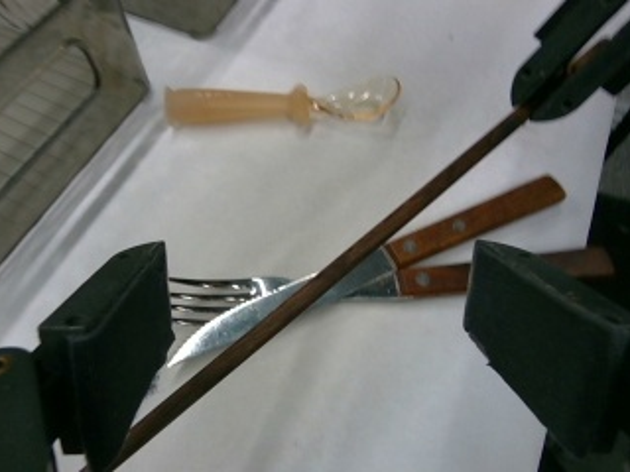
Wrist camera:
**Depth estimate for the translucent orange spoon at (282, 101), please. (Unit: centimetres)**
23.7 centimetres

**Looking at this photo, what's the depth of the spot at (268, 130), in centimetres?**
23.9 centimetres

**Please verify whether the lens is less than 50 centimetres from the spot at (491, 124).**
yes

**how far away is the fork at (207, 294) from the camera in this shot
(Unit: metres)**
0.194 metres

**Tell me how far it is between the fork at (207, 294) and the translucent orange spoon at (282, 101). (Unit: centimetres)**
11.5 centimetres

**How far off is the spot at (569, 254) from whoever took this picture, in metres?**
0.201 metres

